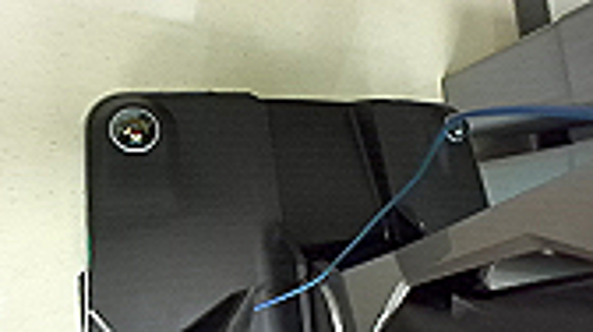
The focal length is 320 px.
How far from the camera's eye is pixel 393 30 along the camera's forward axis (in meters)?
0.983

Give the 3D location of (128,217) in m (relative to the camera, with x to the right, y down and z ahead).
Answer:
(-0.193, 0.059, 0.369)

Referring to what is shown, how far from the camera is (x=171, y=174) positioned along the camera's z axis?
0.391 m

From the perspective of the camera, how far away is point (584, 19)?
2.243 ft

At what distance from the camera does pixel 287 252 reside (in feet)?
1.323

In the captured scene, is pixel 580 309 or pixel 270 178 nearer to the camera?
pixel 580 309

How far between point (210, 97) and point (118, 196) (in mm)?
164

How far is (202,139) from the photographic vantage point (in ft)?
1.345

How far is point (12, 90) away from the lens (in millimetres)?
576

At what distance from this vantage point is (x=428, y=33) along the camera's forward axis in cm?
104.2

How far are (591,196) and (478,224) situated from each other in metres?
0.067

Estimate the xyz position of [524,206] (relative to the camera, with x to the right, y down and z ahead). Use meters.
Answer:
(0.143, 0.026, 0.201)

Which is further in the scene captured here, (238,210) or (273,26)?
(273,26)

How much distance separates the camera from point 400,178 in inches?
20.72

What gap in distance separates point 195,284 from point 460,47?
3.714ft

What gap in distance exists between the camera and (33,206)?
0.565 metres

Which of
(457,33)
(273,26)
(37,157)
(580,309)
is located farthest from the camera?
(457,33)

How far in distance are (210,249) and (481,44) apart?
1208 mm

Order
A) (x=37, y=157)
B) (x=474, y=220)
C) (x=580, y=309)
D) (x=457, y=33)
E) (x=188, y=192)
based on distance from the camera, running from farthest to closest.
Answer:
(x=457, y=33)
(x=37, y=157)
(x=188, y=192)
(x=474, y=220)
(x=580, y=309)

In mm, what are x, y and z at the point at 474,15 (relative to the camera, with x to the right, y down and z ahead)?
(642, -542, 1153)

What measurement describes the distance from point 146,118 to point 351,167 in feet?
1.026

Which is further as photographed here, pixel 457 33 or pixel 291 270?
pixel 457 33

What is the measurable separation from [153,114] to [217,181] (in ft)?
0.367
